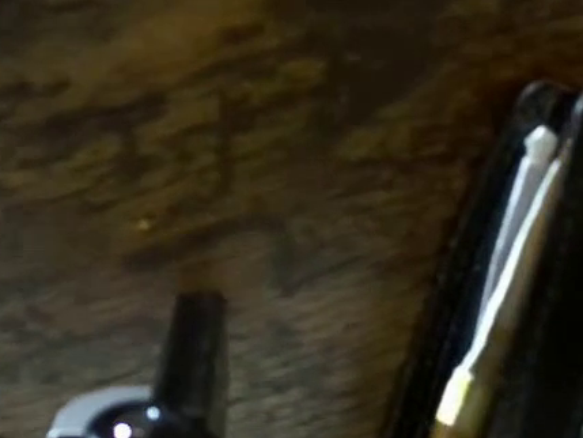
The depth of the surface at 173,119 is 160 millimetres.
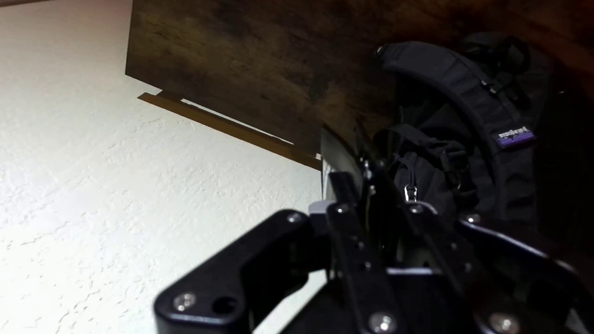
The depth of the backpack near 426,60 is 403 millimetres.
